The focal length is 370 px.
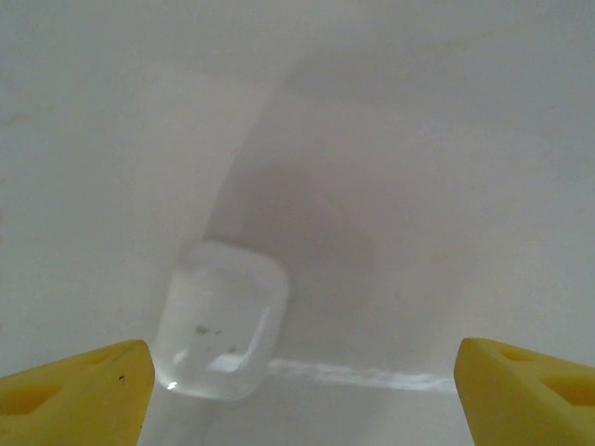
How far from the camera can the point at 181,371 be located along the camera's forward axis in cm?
13.2

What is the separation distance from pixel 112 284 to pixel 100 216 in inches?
1.12

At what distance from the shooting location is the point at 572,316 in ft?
0.542

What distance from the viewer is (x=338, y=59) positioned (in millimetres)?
147

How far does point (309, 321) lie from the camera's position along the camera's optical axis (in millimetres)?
156

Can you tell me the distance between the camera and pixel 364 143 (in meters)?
0.151

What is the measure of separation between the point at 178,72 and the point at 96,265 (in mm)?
84

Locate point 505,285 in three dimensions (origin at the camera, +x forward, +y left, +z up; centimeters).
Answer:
(16.1, -9.2, -2.9)

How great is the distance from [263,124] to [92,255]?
0.286 feet

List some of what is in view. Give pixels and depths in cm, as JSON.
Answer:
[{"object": "white case", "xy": [219, 321], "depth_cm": 13.3}]

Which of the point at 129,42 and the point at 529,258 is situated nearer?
the point at 129,42

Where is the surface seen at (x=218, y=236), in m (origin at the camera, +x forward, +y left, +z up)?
(0.150, 0.033, -0.006)

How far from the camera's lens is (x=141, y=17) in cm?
14.0

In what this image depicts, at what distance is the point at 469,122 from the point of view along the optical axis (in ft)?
0.503

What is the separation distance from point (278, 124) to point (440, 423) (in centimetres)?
15.1

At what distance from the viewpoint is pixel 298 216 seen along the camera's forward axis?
5.97 inches

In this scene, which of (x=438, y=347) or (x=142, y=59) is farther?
(x=438, y=347)
